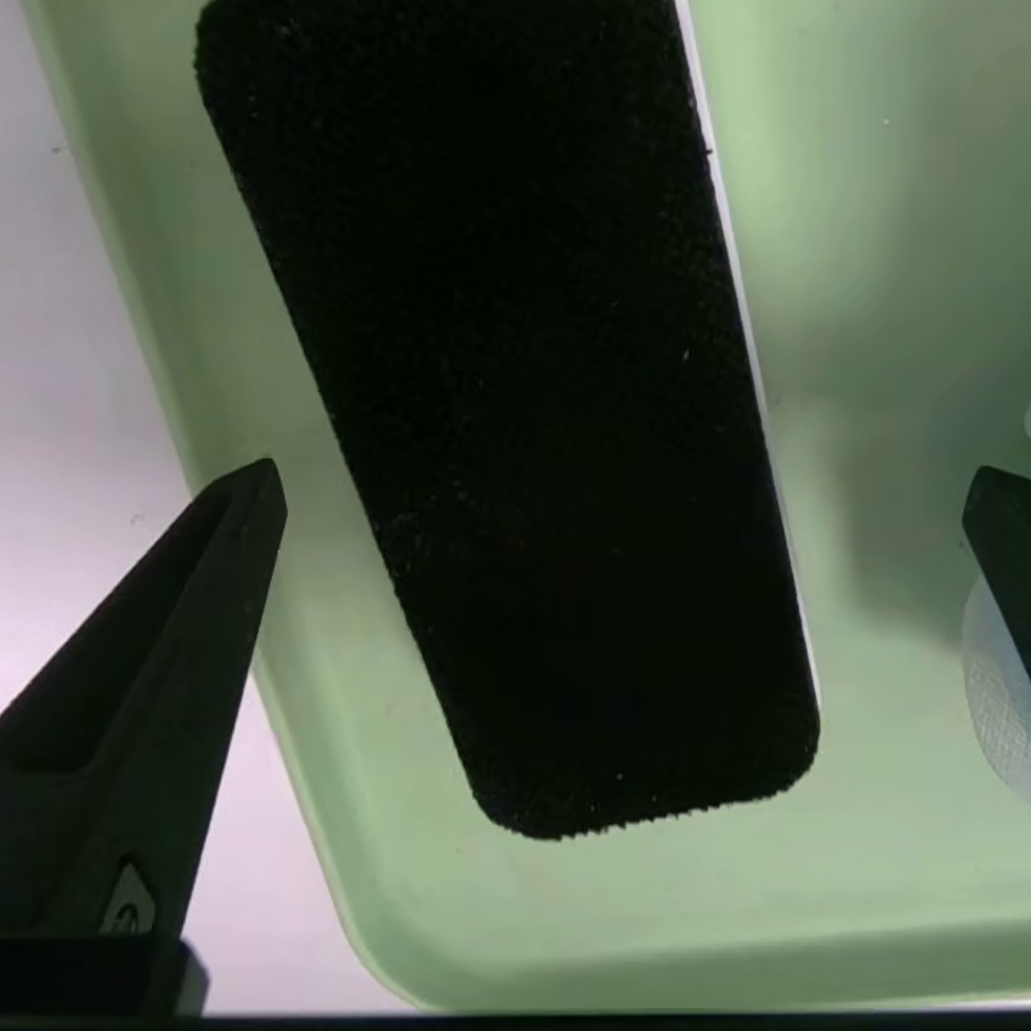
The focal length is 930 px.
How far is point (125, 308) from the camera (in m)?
0.151
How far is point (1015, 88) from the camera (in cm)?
12.9
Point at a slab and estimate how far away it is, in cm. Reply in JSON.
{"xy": [510, 417], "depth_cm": 12.0}
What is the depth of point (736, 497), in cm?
12.3
